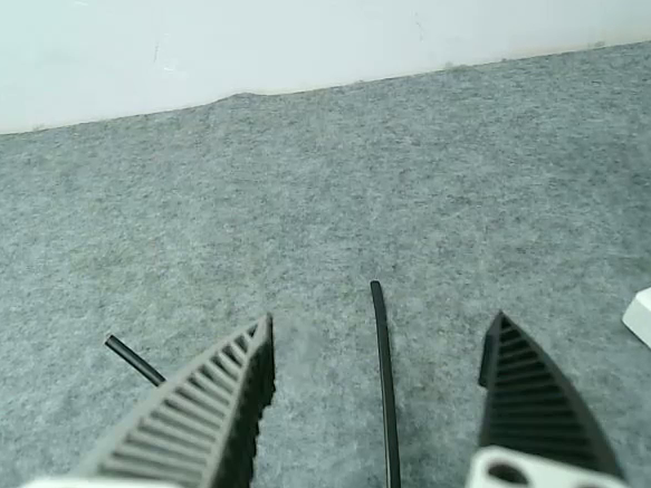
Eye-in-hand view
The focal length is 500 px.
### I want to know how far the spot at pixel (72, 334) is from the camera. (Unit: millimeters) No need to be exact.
287 millimeters

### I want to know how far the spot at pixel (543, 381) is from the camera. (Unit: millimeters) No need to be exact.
95 millimeters

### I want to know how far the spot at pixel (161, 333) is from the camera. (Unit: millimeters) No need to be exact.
278 millimeters

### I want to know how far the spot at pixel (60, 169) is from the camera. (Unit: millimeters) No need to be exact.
417 millimeters

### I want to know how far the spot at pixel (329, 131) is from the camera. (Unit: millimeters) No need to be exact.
399 millimeters

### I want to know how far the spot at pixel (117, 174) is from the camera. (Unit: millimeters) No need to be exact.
399 millimeters

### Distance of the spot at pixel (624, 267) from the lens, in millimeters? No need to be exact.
262 millimeters

